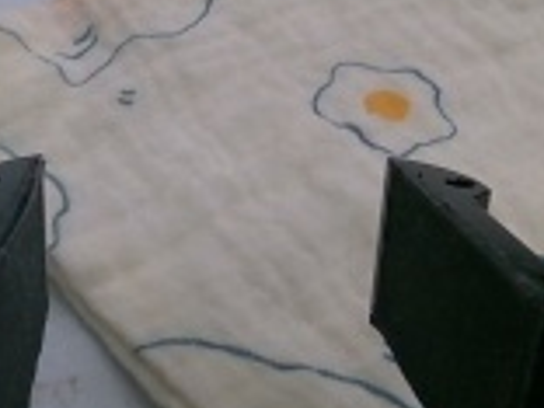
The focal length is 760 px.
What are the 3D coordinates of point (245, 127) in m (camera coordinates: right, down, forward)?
(-0.006, -0.016, 0.163)

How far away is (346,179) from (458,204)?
0.223 ft

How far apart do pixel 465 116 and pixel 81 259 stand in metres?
0.09

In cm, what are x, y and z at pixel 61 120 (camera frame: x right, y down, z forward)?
(-4.4, -1.7, 15.3)

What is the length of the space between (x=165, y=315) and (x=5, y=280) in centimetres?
6.1

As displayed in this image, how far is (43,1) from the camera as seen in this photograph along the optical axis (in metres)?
0.17

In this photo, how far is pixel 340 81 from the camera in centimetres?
17.7

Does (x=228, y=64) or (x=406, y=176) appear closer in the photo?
(x=406, y=176)

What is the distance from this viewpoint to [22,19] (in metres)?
0.17

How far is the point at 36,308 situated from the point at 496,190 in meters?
0.11

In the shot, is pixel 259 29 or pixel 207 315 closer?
pixel 207 315

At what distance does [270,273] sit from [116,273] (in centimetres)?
2.9

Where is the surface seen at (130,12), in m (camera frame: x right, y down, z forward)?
(-0.033, -0.045, 0.175)

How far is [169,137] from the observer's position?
0.16 metres

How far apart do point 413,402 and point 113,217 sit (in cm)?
6.3

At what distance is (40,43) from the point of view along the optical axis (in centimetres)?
16.3

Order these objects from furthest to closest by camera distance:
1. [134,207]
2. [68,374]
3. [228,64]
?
[228,64]
[134,207]
[68,374]

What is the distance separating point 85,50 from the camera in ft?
0.54

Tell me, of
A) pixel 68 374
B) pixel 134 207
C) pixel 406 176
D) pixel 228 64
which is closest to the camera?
pixel 406 176

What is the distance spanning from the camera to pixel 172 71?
0.17 meters

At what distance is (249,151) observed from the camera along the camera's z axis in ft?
0.53

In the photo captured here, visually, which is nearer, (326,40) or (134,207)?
(134,207)

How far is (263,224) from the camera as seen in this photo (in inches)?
5.92
